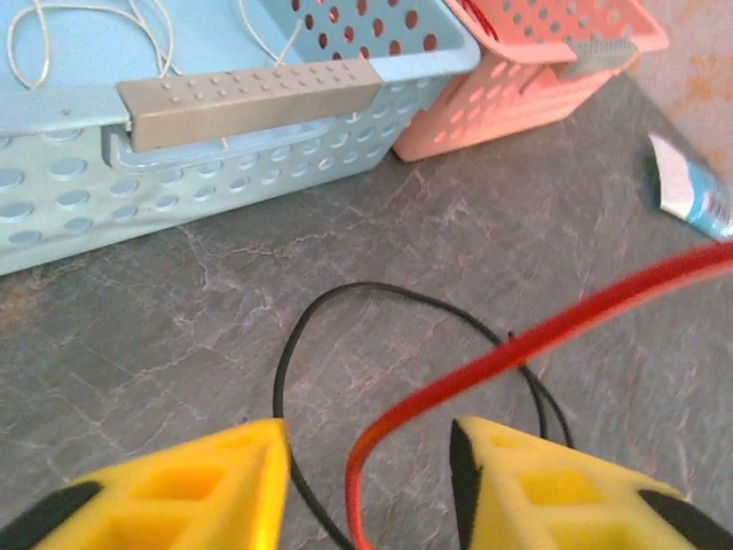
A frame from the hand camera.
- the surface at (479, 496) z-depth: 2.8 in
- sensor-to-surface at (698, 440) distance: 9.8 in
- the surface at (409, 260) / the surface at (551, 485) distance: 6.3 in
- farther target (the surface at (507, 102), the surface at (551, 485)): the surface at (507, 102)
- the surface at (493, 61) camera distance: 7.5 in
- camera range to the surface at (632, 364): 10.1 in
